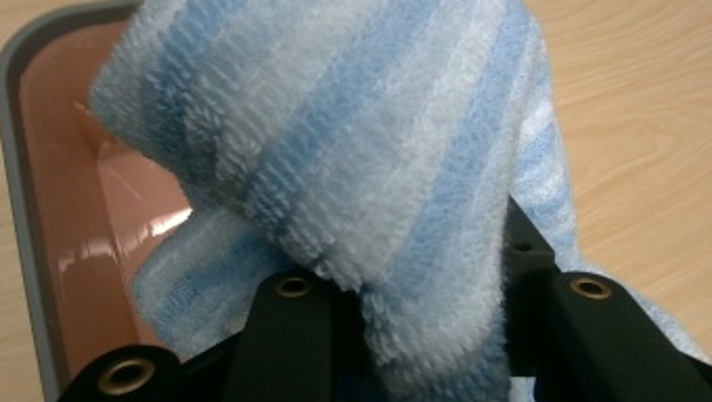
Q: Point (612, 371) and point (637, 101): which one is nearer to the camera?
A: Point (612, 371), it seems.
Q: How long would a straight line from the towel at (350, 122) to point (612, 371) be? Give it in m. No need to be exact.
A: Straight line: 0.05 metres.
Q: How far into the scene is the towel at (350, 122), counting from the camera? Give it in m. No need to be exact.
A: Approximately 0.07 metres.
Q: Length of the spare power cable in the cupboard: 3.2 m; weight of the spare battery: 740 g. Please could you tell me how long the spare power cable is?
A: The spare power cable is 3.2 m long.
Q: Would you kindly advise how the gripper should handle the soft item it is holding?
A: Grip it firmly and lift slowly
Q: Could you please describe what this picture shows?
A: A black robotic gripper is holding a striped blue and white towel partly over a pinkish-brown container with a grey rim, on a light wood-look surface.
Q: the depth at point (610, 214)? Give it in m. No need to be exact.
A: Approximately 0.32 metres.
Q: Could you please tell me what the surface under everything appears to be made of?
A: Wood or wood-effect laminate
